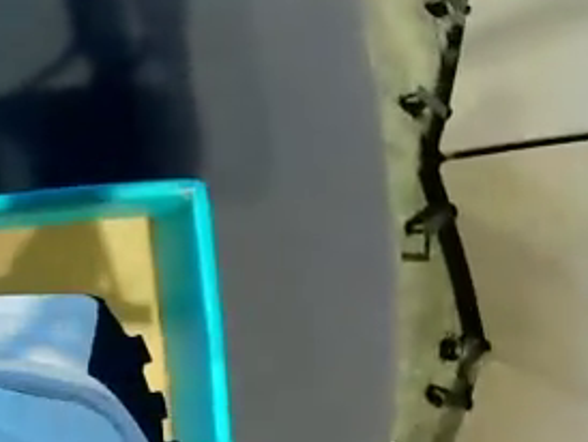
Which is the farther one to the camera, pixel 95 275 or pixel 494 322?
pixel 494 322

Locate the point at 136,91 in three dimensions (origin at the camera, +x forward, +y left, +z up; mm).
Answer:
(352, 125, 111)

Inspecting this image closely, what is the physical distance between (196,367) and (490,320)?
1383mm

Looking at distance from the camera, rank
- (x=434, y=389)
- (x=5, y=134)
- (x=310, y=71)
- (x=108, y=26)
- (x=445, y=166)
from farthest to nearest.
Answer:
(x=434, y=389) → (x=445, y=166) → (x=310, y=71) → (x=108, y=26) → (x=5, y=134)

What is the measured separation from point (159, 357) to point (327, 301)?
164 millimetres

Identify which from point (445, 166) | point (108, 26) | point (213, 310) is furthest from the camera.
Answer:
point (445, 166)

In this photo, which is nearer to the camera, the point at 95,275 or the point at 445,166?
the point at 95,275

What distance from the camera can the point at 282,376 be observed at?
0.40m

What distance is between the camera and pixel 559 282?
3.587 feet

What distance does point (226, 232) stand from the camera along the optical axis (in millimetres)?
381

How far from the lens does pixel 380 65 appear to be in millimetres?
1415

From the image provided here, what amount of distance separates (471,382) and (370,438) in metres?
1.25

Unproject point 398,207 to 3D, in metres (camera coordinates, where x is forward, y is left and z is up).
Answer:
(1.408, -0.330, 0.049)

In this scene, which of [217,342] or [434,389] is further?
[434,389]

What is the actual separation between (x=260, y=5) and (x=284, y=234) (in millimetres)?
223

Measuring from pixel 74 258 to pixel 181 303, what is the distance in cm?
10.7

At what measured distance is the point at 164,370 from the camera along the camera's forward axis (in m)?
0.34

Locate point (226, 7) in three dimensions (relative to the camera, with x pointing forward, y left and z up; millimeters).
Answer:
(393, 52, 202)

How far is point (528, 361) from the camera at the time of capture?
1282 mm

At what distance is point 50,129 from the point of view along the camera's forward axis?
31.9 cm

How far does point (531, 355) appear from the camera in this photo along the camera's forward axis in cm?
126.4

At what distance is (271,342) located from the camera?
0.40 meters
